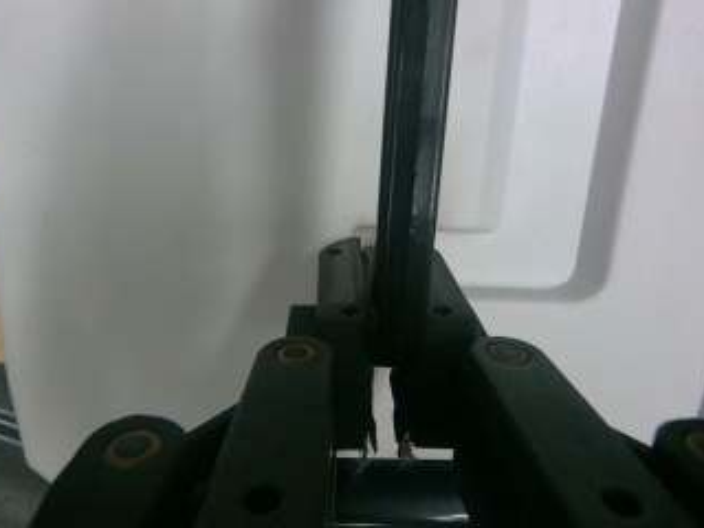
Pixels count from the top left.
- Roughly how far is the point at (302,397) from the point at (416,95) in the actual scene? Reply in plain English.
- A straight line from the point at (302,397) to the point at (416,95) would be 47 millimetres long.
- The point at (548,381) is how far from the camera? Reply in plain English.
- The image puts the point at (548,381) at a depth of 70 millimetres.
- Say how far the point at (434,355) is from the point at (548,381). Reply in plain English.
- Going straight from the point at (434,355) to the point at (548,381) covers 18 millimetres.
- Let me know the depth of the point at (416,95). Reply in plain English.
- Along the camera's viewing axis, the point at (416,95) is 72 millimetres out.
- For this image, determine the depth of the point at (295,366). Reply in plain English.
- The point at (295,366) has a depth from the camera of 71 millimetres.
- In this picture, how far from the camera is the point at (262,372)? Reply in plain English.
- The scene depth at the point at (262,372) is 70 millimetres.
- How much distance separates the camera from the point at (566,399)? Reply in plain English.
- Seen from the camera, the point at (566,399) lies at a depth of 66 millimetres.
